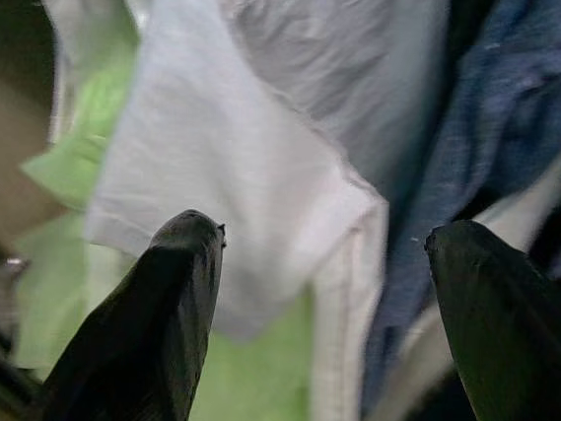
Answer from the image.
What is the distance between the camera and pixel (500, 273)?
2.8 in
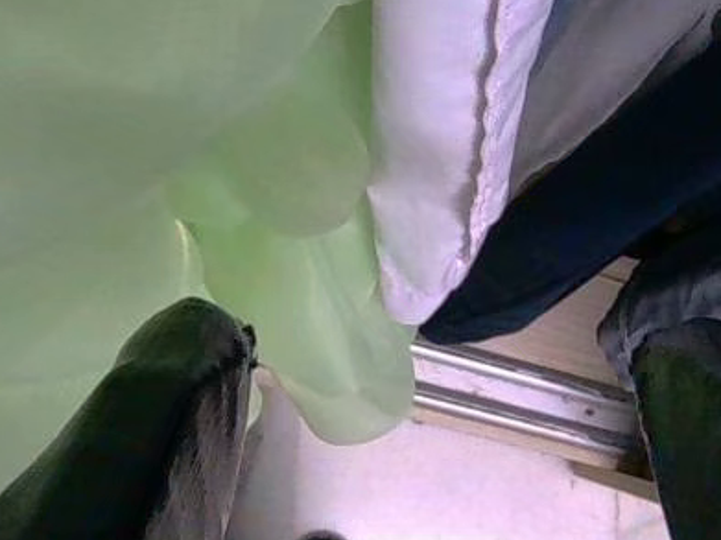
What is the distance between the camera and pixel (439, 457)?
26.2 in
